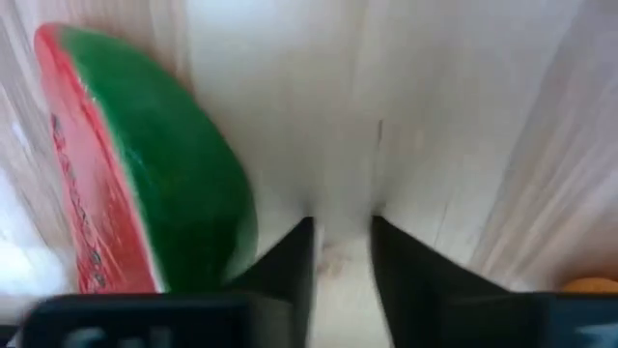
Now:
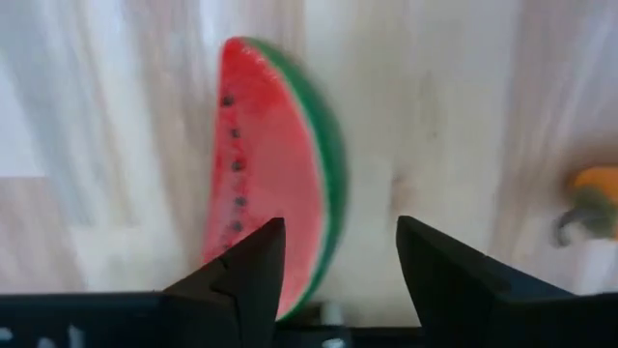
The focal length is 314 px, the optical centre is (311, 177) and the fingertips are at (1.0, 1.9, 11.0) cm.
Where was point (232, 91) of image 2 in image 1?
[61, 120]
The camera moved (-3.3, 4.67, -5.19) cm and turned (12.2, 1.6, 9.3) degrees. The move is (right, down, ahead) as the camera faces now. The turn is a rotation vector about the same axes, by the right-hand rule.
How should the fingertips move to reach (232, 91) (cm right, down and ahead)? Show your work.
In image 1: (61, 120)
Lens distortion: small
With the camera's turn undone = (61, 120) rotated by (-12.2, -1.6, -9.3) degrees = (46, 229)
Shift in x = 46 - 232 = -186 px
Pixels from centre = 46 - 311 = -265 px
Depth = (focal length * move right - pixels from centre * move ahead) / shift = (314 * (-3.3) - (-265) * (-5.19)) / (-186) = (-1036.2 - 1375.35) / (-186) = -2411.55 / (-186) = 13.0 cm
Right of the camera = (x - centre x) * depth / focal length = (232 - 311) * 13.0 / 314 = -3.3 cm
Down from the camera = (y - centre y) * depth / focal length = (91 - 177) * 13.0 / 314 = -3.6 cm
From the fingertips = (right, down, depth) - fingertips = (-3.3, -3.6, 13.0) - (1.0, 1.9, 11.0) = (-4.3, -5.5, 2.0) cm
Would closing now pinch that exact spot? no
